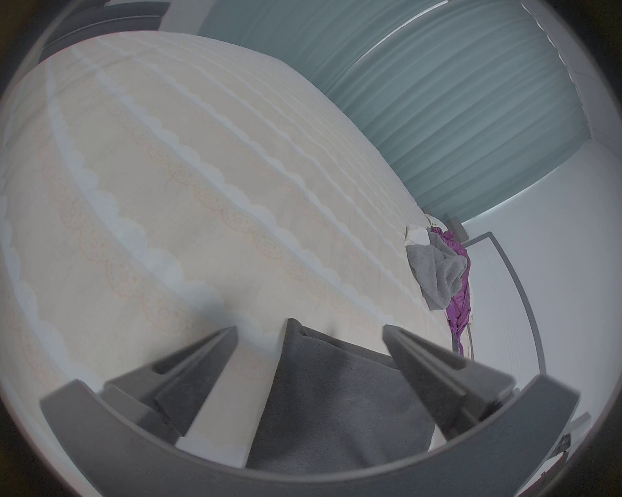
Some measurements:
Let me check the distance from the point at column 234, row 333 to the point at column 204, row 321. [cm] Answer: Roughly 1.8 cm
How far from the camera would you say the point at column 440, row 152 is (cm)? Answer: Roughly 101.8 cm
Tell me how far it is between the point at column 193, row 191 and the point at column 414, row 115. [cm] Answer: Roughly 152.8 cm
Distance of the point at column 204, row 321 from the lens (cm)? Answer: Roughly 7.9 cm
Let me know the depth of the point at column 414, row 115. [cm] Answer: Roughly 91.9 cm
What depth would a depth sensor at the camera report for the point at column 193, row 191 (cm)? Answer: Roughly 10.2 cm
